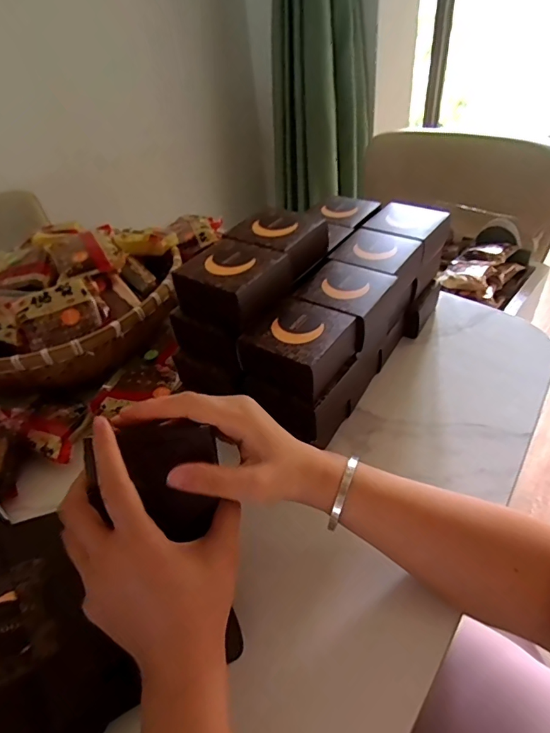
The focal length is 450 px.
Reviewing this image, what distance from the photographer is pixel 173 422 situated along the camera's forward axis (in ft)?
1.016

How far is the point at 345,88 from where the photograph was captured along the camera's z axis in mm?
1290

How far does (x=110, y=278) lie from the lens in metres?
0.575

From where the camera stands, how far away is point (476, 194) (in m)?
0.896

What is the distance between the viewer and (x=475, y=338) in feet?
1.954

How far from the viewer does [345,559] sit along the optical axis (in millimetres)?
385

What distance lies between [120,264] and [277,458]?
0.382 m

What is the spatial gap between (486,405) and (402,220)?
0.253 metres

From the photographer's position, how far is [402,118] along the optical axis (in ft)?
4.814

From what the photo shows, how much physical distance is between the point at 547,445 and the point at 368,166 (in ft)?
3.034

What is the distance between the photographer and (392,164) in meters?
1.008

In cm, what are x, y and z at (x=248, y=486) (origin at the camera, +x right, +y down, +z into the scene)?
(-1.8, 7.9, 29.8)

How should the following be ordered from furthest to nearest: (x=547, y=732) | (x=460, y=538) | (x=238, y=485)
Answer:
(x=547, y=732) → (x=460, y=538) → (x=238, y=485)

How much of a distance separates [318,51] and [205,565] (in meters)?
1.390

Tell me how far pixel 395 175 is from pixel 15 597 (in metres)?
1.014

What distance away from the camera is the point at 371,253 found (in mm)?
524

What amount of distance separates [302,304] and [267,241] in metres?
0.076

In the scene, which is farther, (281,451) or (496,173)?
(496,173)

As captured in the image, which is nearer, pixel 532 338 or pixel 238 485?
pixel 238 485

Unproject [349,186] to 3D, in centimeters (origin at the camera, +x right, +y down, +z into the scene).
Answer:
(24.0, -57.8, 144.2)

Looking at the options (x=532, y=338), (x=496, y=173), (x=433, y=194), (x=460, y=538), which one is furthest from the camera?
(x=433, y=194)

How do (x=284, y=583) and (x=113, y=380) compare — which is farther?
(x=113, y=380)

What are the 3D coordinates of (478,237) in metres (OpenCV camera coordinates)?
(0.415, -0.263, 0.918)
